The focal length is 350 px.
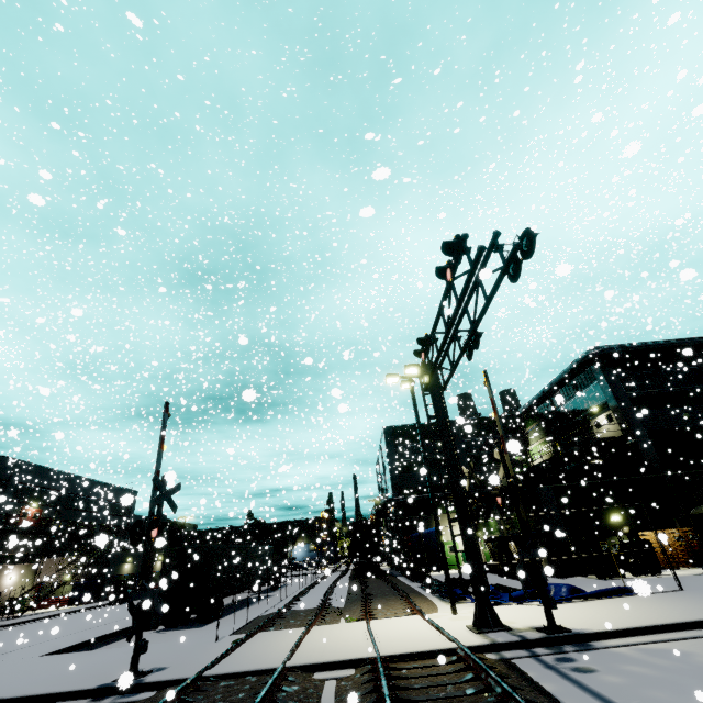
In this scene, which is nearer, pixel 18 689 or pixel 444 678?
pixel 444 678

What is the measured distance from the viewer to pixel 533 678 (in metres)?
7.34

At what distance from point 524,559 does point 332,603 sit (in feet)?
43.2

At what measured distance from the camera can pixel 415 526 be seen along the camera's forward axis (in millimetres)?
36844

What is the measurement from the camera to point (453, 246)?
319 inches

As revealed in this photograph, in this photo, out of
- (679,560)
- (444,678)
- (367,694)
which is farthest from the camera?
(679,560)

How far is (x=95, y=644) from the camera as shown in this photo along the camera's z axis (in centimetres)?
1753

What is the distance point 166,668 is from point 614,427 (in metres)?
30.6

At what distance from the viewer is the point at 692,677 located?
6625mm

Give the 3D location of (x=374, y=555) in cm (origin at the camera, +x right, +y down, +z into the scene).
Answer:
(228, 2065, 3562)

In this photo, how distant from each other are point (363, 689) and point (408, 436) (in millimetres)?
34848

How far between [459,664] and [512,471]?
5138 mm

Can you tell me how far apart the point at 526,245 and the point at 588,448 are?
26480 millimetres

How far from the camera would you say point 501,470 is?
39.7ft

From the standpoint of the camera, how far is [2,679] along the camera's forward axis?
10539 mm

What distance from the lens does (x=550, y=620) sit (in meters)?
9.48

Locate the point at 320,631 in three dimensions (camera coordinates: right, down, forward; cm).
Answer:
(-112, 1003, 1262)

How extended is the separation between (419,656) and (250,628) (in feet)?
29.3

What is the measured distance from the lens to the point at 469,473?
12.6 m

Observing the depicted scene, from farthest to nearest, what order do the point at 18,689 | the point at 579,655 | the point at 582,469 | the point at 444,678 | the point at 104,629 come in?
the point at 582,469 → the point at 104,629 → the point at 18,689 → the point at 579,655 → the point at 444,678

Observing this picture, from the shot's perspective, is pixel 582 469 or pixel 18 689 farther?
pixel 582 469

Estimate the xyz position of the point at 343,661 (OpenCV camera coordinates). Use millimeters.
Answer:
(-209, 7869, 8914)

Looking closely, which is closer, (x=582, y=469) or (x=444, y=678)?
(x=444, y=678)
